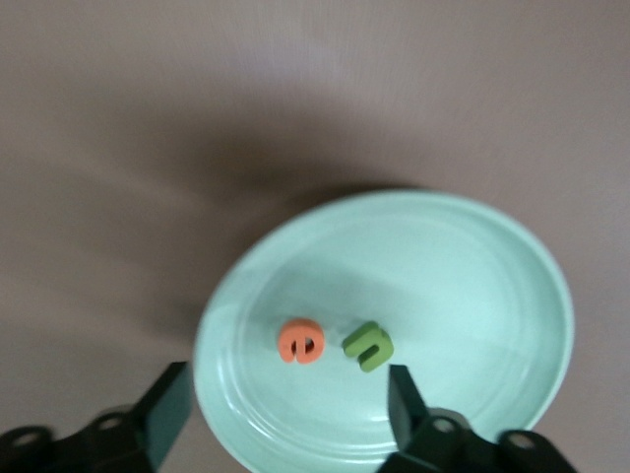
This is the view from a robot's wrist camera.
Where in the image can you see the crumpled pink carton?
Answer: There isn't a crumpled pink carton in this view.
What is the depth value of point (200, 349)?
Answer: Estimated at 18.7 cm.
Locate a green plate with one point.
Answer: (472, 286)
Which one is more distant from the lens: point (86, 111) or point (436, 270)?
Answer: Point (436, 270) is further away.
